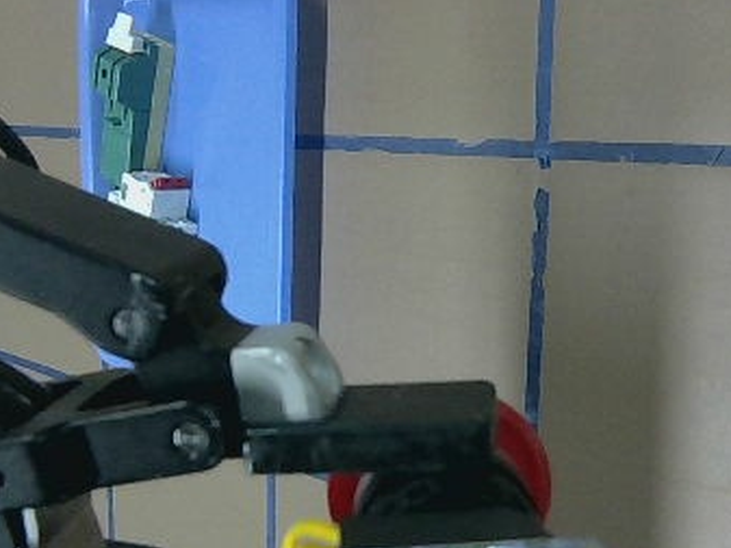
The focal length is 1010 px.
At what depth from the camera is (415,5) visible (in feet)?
2.044

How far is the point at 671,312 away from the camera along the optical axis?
20.42 inches

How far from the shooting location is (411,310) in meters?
0.650

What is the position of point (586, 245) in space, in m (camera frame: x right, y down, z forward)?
(0.121, -0.015, 0.552)

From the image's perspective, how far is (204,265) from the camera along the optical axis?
17.0cm

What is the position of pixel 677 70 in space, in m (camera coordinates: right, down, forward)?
(0.155, -0.101, 0.504)

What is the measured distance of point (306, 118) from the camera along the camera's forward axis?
0.701m

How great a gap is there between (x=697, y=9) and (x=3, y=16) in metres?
0.736

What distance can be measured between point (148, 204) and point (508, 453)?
2.050 ft

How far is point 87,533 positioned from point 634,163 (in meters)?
0.399

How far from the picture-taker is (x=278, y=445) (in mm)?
168

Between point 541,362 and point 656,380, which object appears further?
point 541,362

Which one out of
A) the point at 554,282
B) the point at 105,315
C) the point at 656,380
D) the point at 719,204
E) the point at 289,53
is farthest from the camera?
the point at 289,53

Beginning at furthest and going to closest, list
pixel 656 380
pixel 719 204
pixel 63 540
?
1. pixel 656 380
2. pixel 719 204
3. pixel 63 540

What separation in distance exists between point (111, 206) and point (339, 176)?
515 millimetres

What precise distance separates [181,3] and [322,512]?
40.4 centimetres

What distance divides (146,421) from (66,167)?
0.825 m

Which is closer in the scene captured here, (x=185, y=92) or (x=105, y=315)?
(x=105, y=315)

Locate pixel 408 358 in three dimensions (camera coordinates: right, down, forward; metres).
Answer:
(0.028, 0.055, 0.656)

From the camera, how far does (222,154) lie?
77.4 cm

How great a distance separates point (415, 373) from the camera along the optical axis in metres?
0.653

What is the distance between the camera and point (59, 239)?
160 millimetres
